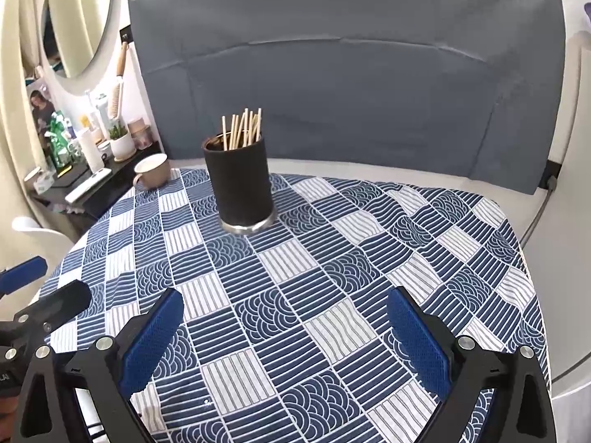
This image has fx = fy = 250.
- Which way must the grey cloth near <418, 57> move to reach the beige mug, left or right?
(A) right
(B) left
- B
- Horizontally in the photo, is the path from the black holder near <237, 172> to the small plant to the right or to the left?
(A) left
(B) right
- A
- with the black holder near <237, 172> as reference, is the grey cloth near <418, 57> up or down in the image
(A) down
(B) up
- B
- As seen in the frame, should the beige mug be carried up or down to reach the grey cloth near <418, 57>?
(A) up
(B) down
- A
- Quick check: is the black holder near <237, 172> less than 6 inches wide?
(A) No
(B) Yes
- B
- If the black holder near <237, 172> stays put, does the beige mug need a nudge closer to the camera or farther from the camera to meet it?
(A) closer
(B) farther
- A
- To drag the grey cloth near <418, 57> across to the small plant, does it go up or down in the image?
(A) up
(B) down
- B
